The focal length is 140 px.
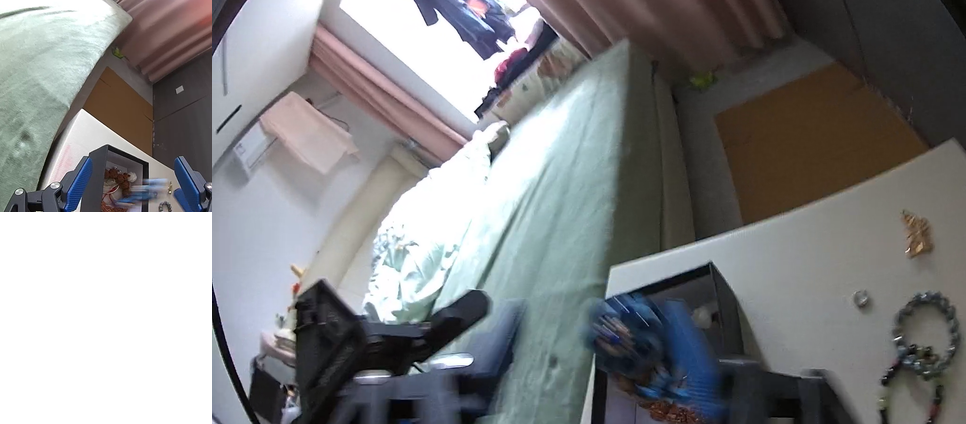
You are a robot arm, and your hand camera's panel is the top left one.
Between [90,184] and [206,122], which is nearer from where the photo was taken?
[90,184]

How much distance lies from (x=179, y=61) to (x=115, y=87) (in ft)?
2.70

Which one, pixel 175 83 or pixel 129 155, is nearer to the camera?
pixel 129 155

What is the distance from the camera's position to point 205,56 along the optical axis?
1157mm

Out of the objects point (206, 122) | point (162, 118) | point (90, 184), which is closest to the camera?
point (90, 184)

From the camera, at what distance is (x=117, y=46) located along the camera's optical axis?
4.794 feet

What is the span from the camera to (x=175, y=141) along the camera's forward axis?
0.90 metres

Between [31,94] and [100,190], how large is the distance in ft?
0.64

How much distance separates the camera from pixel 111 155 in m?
0.22

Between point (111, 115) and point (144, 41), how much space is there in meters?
0.90

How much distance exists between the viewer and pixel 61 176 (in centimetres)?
18.3

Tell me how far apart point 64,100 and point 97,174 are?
0.15 m

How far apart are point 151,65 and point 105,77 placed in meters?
0.64

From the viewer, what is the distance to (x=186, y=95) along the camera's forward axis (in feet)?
3.62

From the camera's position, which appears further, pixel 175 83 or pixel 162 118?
pixel 175 83

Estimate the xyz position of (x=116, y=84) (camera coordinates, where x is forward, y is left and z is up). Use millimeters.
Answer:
(1209, -92, 187)

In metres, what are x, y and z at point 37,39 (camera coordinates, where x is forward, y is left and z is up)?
(0.286, 0.182, 0.169)

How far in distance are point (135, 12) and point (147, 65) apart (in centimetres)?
64.8

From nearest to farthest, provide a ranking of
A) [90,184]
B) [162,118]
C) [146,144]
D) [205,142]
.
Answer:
[90,184] < [205,142] < [146,144] < [162,118]

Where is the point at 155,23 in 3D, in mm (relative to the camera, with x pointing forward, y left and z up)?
(1135, -447, 854)

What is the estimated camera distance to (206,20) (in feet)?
2.97

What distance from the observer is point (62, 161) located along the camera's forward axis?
199mm

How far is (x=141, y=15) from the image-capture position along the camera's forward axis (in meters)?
1.16
